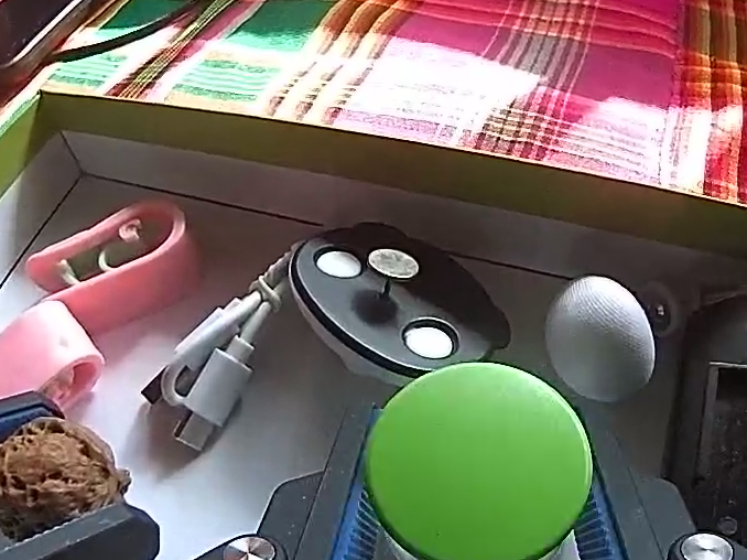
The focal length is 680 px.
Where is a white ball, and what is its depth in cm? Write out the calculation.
Pixel: (597, 327)
Edges: (582, 278), (614, 400)
Size in the image = √((614 - 582)² + (400 - 278)²) = 126 px
Actual size ≈ 2.5 cm
Distance = focal length × actual size / size in the image = 680 × 2.5 / 126 = 13.5 cm
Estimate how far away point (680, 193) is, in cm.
13.0
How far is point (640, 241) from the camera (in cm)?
14.1
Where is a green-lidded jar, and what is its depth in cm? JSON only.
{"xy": [475, 461], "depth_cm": 9.4}
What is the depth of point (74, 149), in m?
0.18
